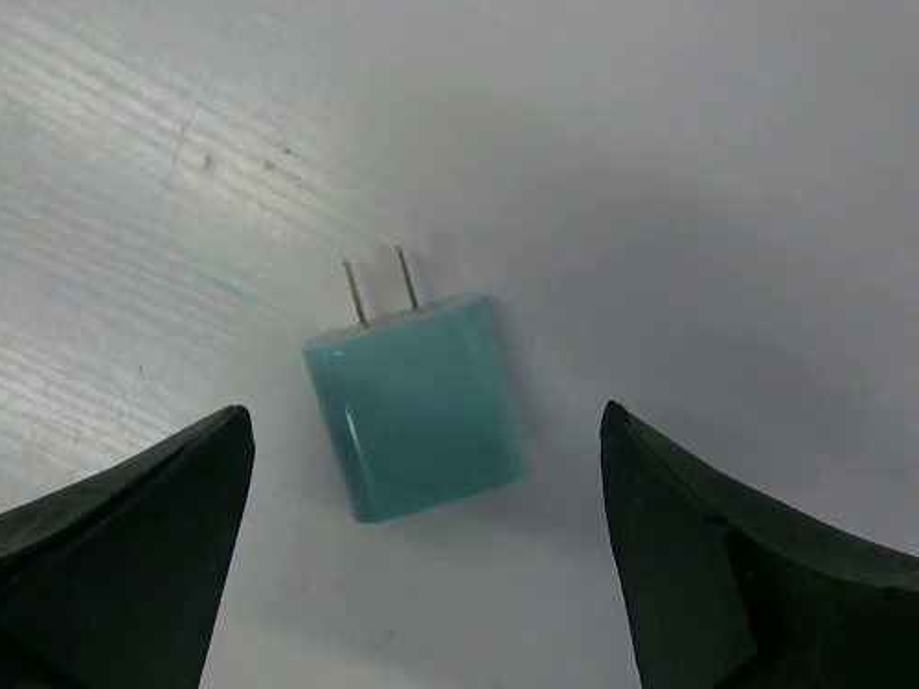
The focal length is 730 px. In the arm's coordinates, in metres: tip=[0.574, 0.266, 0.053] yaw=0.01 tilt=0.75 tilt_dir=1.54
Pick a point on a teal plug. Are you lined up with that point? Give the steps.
Teal plug: at (410, 390)
Spot straight below the gripper: (423, 414)
Gap right in the image ≈ -0.003 m
Gap up in the image ≈ 0.006 m
Image right, in the arm's axes = (cos(yaw), sin(yaw)) = (cos(0.01), sin(0.01)) = (1.000, 0.010)
Image up, in the arm's axes = (-sin(yaw), cos(yaw)) = (-0.010, 1.000)
Move = gap right * image right + gap up * image up = -0.003 * (1.000, 0.010) + 0.006 * (-0.010, 1.000) = (-0.003, 0.006) m
New position = tip + move = (0.574, 0.266) + (-0.003, 0.006) = (0.571, 0.272) m
Length of the move = sqrt((-0.003)^2 + 0.006^2) = 0.007 m
Lined up (within 0.02 m)? 0.007 < 0.02, so yes
